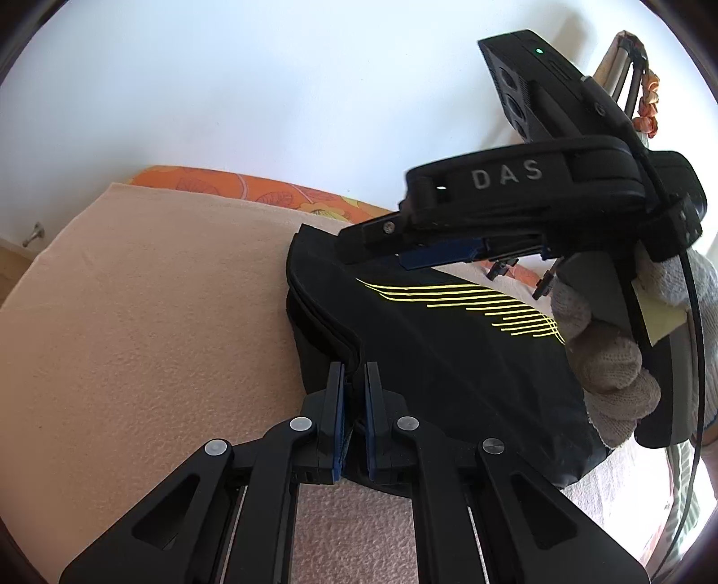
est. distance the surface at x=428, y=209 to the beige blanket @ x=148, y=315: 17.6 cm.
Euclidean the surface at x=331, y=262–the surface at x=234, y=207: 13.2 cm.
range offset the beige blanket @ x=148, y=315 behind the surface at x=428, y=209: 7.4 cm.
